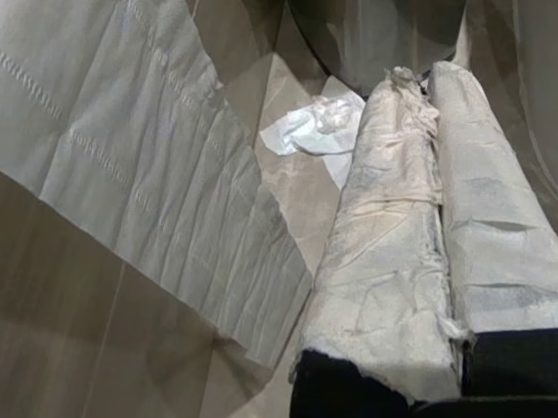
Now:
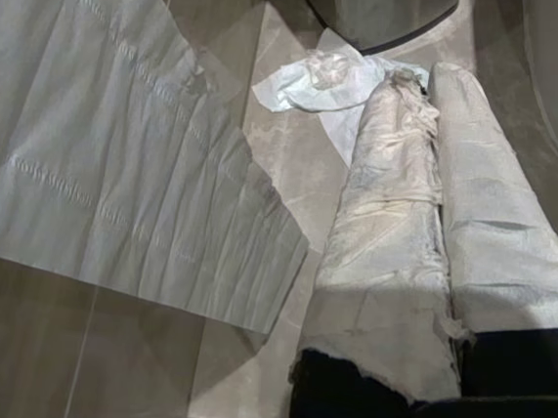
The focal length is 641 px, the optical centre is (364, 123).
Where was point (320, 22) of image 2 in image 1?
[324, 71]
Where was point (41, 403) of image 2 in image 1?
[58, 413]
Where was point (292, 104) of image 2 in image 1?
[298, 148]
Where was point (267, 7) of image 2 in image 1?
[274, 57]
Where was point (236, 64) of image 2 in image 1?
[244, 111]
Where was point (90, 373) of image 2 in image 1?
[103, 391]
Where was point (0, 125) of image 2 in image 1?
[65, 98]
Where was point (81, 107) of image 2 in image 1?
[124, 99]
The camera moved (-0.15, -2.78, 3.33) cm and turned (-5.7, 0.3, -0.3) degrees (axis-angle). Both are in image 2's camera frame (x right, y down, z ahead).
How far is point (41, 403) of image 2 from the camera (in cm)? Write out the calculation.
Match in image 1: (58, 413)
Lens distortion: small
With the camera's turn undone = (58, 413) rotated by (5.7, -0.3, 0.3) degrees = (64, 338)
Disparity in y = 338 - 403 = -65 px
Pixels from centre = 338 - 123 = 215 px
Depth = (focal length × move down - pixels from centre × move ahead) / disparity = (641 × (-2.78) - 215 × 3.33) / (-65) = (-1781.98 - 715.95) / (-65) = -2497.93 / (-65) = 38.4 cm
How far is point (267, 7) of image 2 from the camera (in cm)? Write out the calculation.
Match in image 1: (274, 57)
Lens distortion: small
With the camera's turn undone = (274, 57) rotated by (5.7, -0.3, 0.3) degrees = (270, -9)
Disparity in y = -9 - 7 = -16 px
Pixels from centre = -9 - 123 = -132 px
Depth = (focal length × move down - pixels from centre × move ahead) / disparity = (641 × (-2.78) - (-132) × 3.33) / (-16) = (-1781.98 - (-439.56)) / (-16) = -1342.42 / (-16) = 83.9 cm
